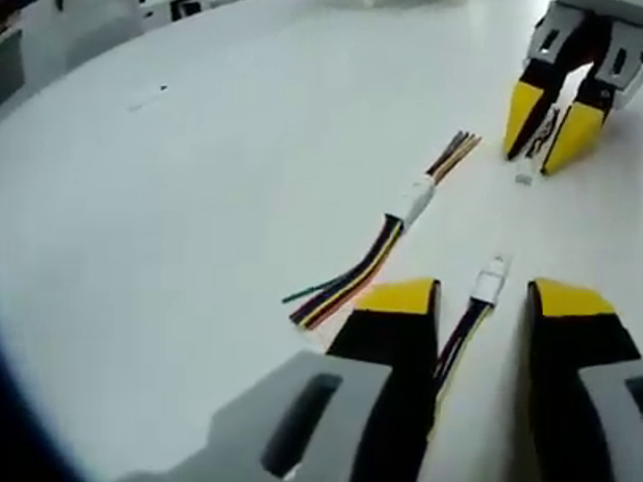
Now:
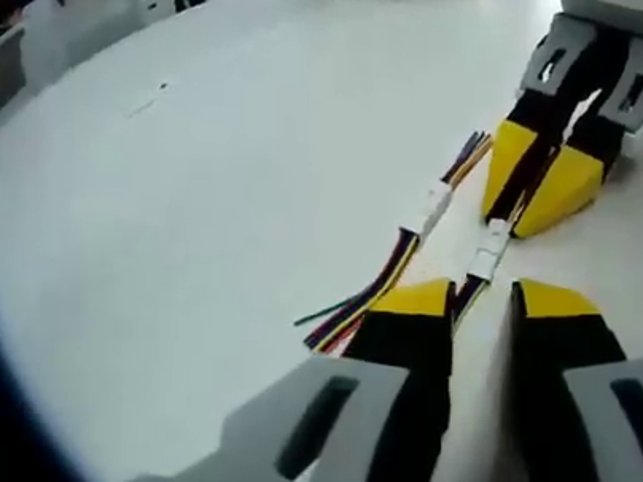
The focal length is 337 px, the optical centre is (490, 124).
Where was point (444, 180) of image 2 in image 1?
[429, 173]
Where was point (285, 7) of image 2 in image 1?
[281, 17]
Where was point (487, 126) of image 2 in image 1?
[472, 124]
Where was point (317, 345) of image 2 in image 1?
[303, 320]
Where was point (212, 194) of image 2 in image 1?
[209, 185]
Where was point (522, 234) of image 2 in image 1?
moved
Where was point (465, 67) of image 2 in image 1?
[453, 74]
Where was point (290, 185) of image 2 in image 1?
[284, 177]
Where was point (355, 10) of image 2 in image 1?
[349, 20]
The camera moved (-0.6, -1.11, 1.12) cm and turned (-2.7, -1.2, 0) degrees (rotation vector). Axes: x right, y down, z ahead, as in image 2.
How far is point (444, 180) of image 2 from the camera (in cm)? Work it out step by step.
Same point in image 1: (429, 173)
Lens distortion: small
Without the rotation = (429, 173) rotated by (2.7, 1.2, 0) degrees = (437, 157)
Parallax in y = 157 − 180 = -23 px
Pixels from centre = 157 − 124 = 33 px
Depth = (focal length × move down − pixels from centre × move ahead) ÷ parallax = (337 × (-1.11) − 33 × 1.12) ÷ (-23) = (-374.07 − 36.96) ÷ (-23) = -411.03 ÷ (-23) = 17.9 cm
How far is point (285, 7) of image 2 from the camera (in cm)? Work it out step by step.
Same point in image 1: (281, 17)
Lens distortion: too large to triangulate
Estimated depth ≈ 53.2 cm
